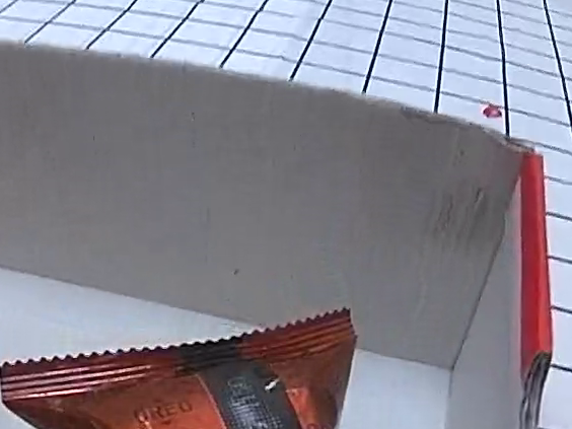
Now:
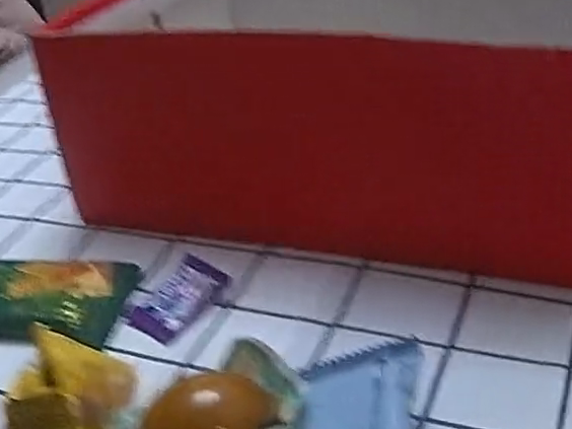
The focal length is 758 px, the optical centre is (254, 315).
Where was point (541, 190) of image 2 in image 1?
out of view
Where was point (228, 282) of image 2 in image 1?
out of view
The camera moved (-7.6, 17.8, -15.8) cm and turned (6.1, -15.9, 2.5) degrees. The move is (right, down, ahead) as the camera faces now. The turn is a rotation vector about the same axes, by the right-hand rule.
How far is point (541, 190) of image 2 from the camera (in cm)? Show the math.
Match in image 1: out of view, so can't triangulate
Estimated depth ≈ 27.1 cm
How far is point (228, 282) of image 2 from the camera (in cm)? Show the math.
Match in image 1: out of view, so can't triangulate
Estimated depth ≈ 32.0 cm
